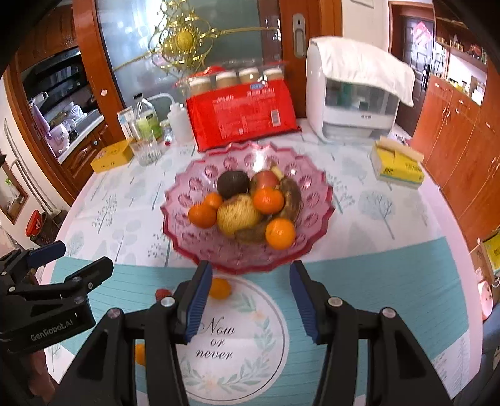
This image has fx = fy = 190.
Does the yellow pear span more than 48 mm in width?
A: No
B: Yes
B: Yes
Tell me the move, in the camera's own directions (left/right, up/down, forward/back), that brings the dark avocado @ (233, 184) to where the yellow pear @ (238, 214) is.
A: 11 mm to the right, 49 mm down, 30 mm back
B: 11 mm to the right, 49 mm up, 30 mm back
A: 11 mm to the right, 49 mm down, 30 mm back
